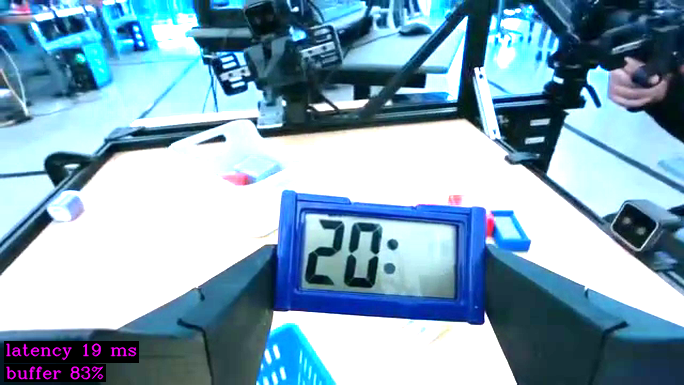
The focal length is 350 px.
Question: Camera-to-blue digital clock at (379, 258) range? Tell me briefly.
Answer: 0.098 m from the camera.

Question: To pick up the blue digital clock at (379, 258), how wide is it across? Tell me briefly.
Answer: 0.031 m wide.

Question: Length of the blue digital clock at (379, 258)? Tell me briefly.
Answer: 0.059 m.

